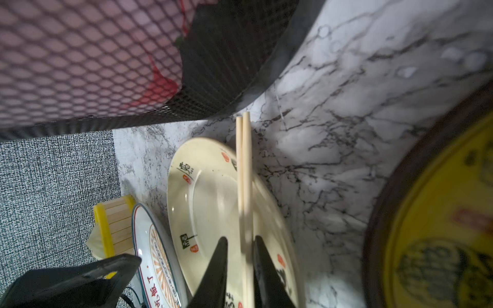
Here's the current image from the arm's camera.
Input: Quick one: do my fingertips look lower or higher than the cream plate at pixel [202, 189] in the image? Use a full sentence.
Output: The fingertips are lower in the image.
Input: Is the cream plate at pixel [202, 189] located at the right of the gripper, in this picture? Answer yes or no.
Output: No.
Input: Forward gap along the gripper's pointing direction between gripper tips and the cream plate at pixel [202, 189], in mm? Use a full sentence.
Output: Measured along the approach axis, the fingertips are short of the cream plate at pixel [202, 189] by 65mm.
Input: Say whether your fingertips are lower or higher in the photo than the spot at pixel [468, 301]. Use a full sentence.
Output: The fingertips are higher in the photo.
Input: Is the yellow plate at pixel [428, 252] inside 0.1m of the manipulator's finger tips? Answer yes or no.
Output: Yes.
